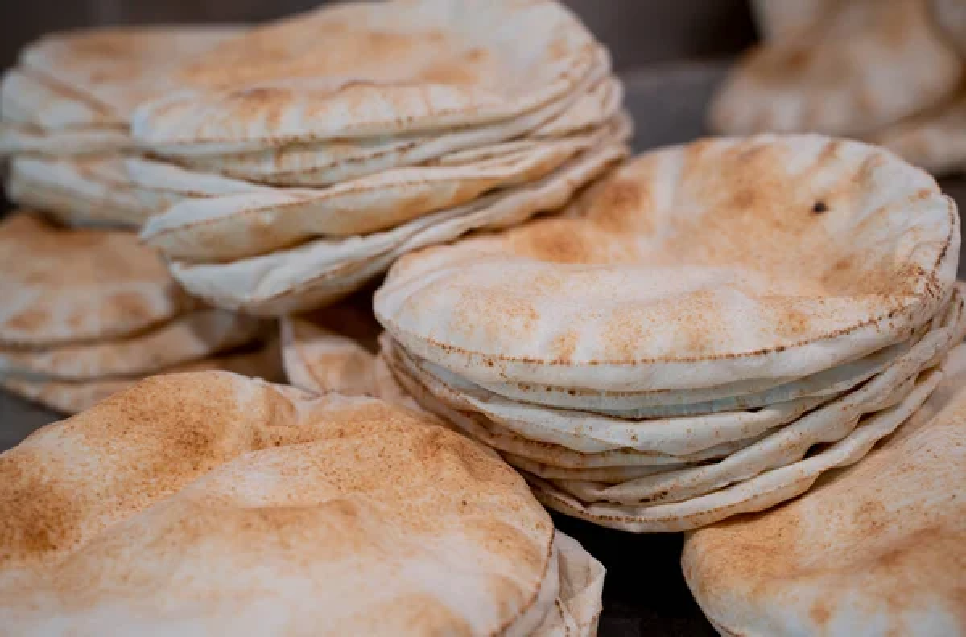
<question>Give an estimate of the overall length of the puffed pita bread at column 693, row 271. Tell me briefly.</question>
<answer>Probably 210 mm.</answer>
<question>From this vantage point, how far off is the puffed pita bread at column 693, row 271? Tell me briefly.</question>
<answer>578 mm.</answer>
